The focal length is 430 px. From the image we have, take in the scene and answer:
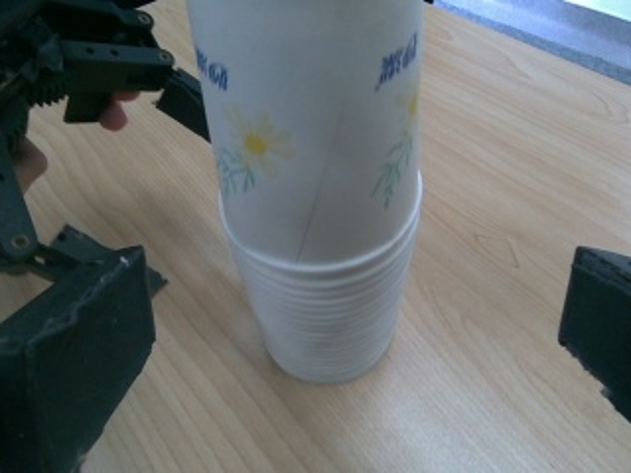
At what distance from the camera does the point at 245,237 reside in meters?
0.139

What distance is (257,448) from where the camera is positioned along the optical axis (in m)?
0.200

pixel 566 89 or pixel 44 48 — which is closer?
pixel 44 48

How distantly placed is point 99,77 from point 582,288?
19.4 cm

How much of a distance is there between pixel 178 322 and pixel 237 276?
4.2 cm

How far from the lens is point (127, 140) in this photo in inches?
13.34

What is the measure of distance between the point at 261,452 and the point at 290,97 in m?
0.169

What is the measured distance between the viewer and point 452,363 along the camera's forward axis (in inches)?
8.60

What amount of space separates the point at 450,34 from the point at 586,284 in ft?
1.283

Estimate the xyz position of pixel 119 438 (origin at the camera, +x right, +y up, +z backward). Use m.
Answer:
(-0.095, -0.097, -0.206)

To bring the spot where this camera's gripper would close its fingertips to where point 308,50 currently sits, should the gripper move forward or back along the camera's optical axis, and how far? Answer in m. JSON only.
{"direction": "back", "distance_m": 0.026}

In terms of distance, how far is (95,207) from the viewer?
0.976ft

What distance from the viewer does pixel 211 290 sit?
0.252 metres

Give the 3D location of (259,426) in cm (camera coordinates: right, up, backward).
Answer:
(-2.7, -9.2, -20.6)

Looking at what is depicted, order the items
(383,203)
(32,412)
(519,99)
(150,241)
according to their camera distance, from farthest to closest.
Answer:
(519,99), (150,241), (383,203), (32,412)

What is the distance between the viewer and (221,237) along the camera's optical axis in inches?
10.85

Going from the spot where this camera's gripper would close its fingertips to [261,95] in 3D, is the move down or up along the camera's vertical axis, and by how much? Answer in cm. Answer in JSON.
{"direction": "up", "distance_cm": 3.8}

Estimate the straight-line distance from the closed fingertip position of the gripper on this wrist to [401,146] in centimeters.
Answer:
3.3

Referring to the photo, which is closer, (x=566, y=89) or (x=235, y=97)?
(x=235, y=97)

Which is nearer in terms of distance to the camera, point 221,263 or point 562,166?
point 221,263

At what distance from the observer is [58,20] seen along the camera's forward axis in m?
0.182

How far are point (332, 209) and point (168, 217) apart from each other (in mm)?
201

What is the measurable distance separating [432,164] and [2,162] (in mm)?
248

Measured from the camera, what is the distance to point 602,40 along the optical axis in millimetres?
1414

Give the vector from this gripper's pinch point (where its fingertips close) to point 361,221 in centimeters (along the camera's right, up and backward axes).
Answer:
(0.4, 1.1, -1.0)

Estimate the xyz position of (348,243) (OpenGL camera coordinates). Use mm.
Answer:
(10, -2, -126)

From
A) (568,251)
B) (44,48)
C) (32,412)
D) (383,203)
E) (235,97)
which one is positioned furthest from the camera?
(568,251)
